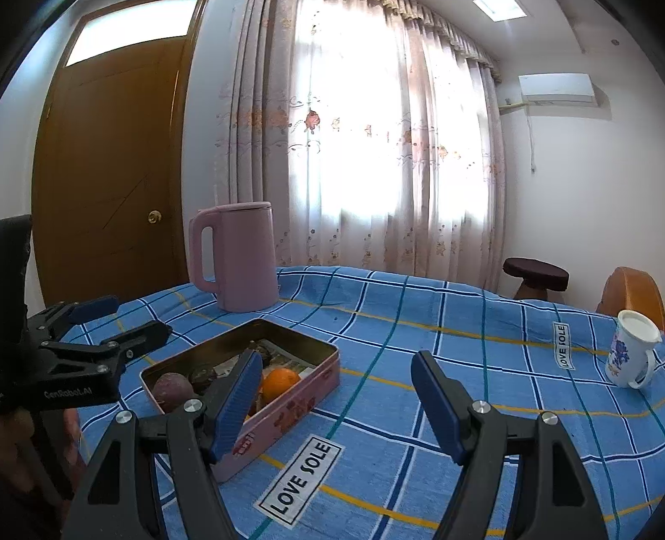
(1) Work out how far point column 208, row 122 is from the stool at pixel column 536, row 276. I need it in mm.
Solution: ~2242mm
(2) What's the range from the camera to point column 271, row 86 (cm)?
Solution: ~95cm
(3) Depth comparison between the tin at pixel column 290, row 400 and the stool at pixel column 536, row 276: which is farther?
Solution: The stool
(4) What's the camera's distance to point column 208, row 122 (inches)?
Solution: ~35in
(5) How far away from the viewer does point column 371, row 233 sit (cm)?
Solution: ~139cm
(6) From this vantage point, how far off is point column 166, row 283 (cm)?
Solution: ~101cm
